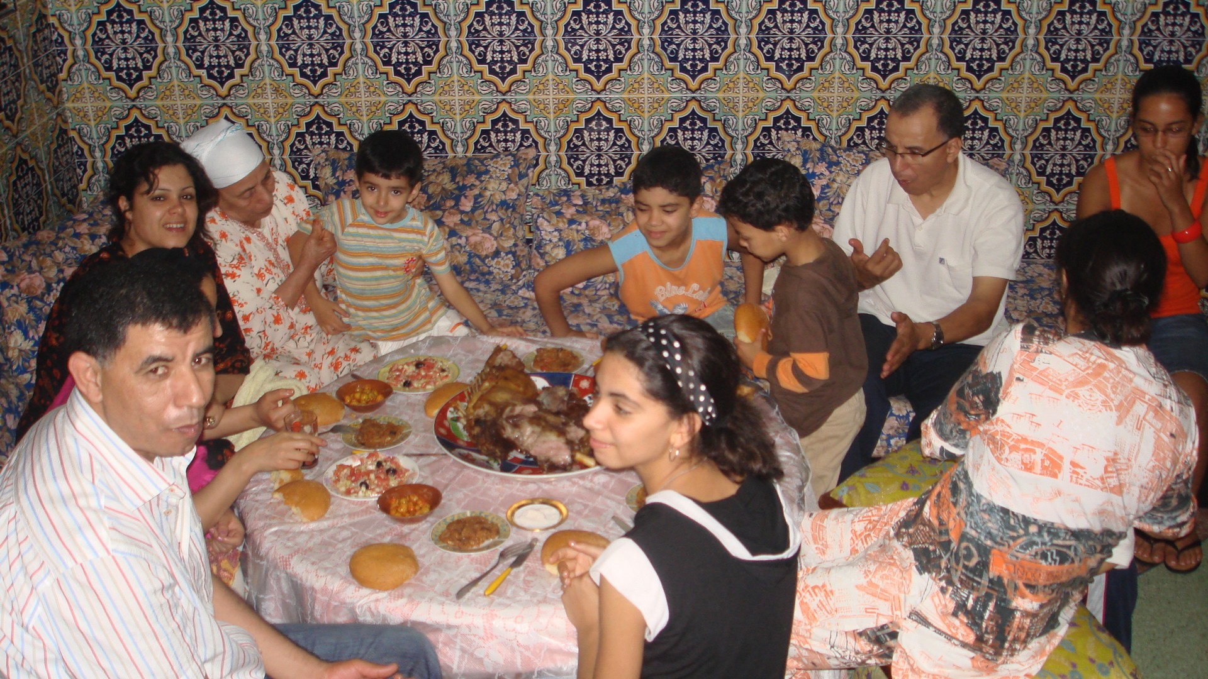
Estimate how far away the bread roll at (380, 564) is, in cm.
217.8
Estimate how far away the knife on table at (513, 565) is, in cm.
220.7
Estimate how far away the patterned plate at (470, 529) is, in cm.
232.8
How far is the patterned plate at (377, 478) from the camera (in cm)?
261.5
